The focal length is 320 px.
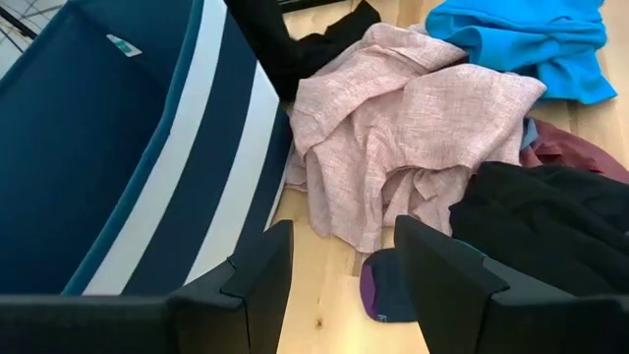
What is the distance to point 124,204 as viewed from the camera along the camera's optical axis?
196 mm

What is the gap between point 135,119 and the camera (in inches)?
18.99

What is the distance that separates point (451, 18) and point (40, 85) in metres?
0.512

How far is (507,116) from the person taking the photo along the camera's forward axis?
0.294 metres

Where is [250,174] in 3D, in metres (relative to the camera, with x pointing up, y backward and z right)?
(0.007, -0.368, -0.077)

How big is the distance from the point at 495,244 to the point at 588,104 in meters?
0.239

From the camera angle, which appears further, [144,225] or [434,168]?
[434,168]

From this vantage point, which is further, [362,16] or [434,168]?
[362,16]

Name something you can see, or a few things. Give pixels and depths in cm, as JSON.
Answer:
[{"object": "black garment", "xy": [550, 221], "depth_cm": 25.5}, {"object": "purple cuff", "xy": [368, 286], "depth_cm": 36.0}, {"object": "wooden bench", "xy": [324, 296], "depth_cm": 38.2}, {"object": "crumpled pale pink shirt", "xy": [413, 129], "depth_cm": 36.2}]

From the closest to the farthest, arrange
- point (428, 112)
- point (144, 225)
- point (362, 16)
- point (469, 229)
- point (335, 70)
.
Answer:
point (144, 225), point (469, 229), point (428, 112), point (335, 70), point (362, 16)

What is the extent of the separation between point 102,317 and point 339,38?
1.804 ft

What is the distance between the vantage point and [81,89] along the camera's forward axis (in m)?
0.421

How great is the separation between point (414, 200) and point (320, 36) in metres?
0.329

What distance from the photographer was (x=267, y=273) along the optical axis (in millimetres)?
73

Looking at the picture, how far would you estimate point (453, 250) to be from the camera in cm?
7.9

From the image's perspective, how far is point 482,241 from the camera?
28.3 cm

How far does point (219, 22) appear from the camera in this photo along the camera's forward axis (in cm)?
29.1

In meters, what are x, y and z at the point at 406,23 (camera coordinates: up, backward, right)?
(0.267, -0.537, 0.152)
